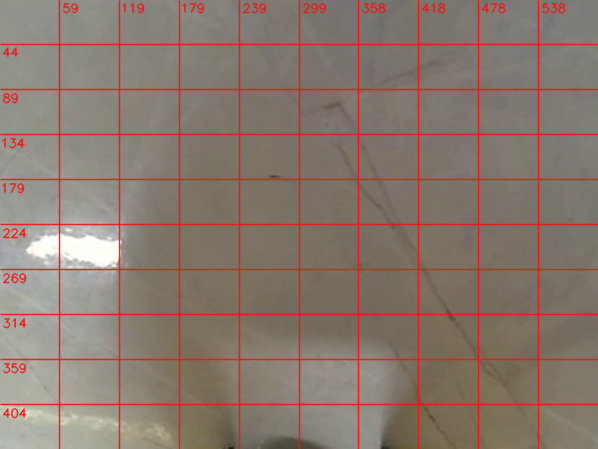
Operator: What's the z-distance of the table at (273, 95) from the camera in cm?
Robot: 6.6cm.
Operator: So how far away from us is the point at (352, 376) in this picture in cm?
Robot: 8.3cm.
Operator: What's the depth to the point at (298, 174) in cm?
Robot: 7.0cm.
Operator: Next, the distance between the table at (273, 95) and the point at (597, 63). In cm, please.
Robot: 3.2cm.
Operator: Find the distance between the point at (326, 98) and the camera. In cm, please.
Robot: 6.6cm.
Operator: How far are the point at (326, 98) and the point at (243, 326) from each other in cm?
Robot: 3.1cm.
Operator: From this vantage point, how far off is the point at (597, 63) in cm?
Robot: 6.2cm.
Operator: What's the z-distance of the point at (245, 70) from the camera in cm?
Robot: 6.5cm.
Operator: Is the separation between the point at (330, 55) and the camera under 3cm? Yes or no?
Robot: No.
